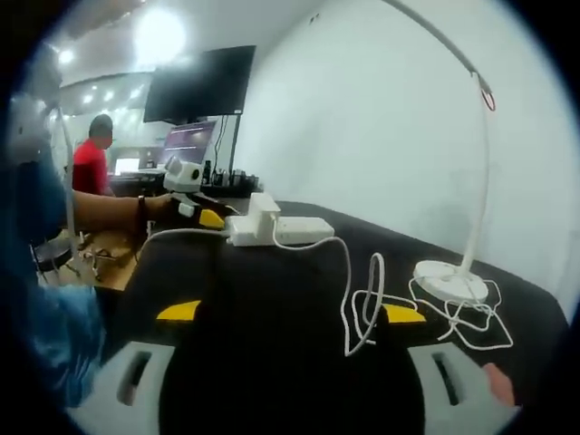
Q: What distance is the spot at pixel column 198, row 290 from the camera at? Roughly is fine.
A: 16 cm
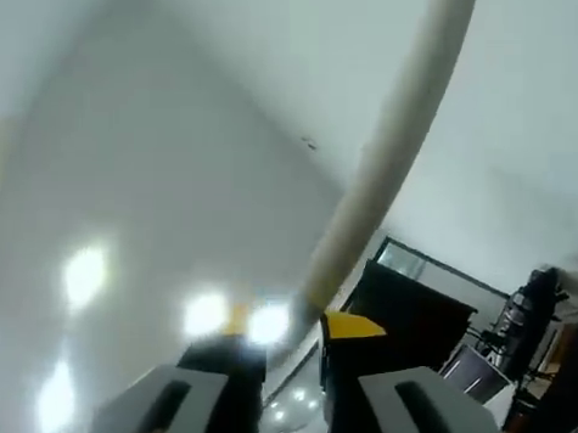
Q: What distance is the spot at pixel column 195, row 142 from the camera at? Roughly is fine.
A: 155 cm
